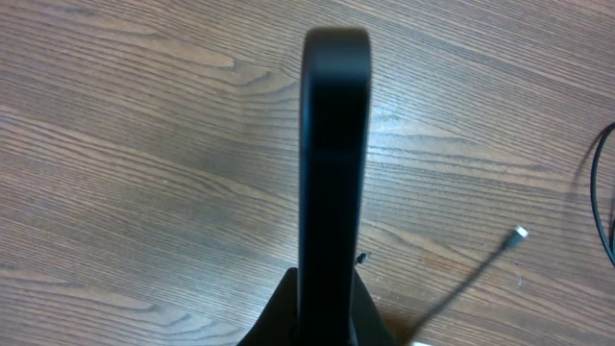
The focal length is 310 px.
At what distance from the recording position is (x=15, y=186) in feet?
1.081

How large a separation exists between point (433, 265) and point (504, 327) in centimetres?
12.3

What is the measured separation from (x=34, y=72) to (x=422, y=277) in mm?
474

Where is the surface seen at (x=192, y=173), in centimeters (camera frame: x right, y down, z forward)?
(-12.5, 0.0, 33.7)

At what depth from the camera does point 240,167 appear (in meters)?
0.339

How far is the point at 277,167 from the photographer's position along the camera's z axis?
0.341m

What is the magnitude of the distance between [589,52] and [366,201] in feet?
0.984

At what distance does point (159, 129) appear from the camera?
1.084ft

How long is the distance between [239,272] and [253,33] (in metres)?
0.260

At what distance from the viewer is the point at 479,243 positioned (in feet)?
1.190

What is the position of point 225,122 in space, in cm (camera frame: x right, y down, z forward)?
(-8.8, -5.4, 33.3)

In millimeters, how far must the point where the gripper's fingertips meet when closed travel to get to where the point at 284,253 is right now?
263

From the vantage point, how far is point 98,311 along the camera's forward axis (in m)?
0.349

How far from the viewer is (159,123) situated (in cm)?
33.0

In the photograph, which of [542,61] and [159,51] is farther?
[542,61]

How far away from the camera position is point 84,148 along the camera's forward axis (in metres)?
0.329

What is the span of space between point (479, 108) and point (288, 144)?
0.708 ft

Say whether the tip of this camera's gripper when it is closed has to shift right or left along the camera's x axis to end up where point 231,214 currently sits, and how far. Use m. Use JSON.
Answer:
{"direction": "left", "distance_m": 0.084}

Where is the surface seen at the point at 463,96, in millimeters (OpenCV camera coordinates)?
(172, -85, 344)

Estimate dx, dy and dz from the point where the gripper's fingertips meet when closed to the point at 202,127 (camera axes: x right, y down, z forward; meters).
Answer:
(-0.112, -0.083, 0.237)

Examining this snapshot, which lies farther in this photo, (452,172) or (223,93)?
(452,172)

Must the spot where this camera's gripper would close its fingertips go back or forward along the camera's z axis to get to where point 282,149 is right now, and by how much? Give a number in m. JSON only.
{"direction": "forward", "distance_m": 0.245}

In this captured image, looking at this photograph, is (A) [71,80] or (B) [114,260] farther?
(B) [114,260]

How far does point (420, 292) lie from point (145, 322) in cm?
31.9

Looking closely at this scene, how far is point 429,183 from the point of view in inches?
13.85
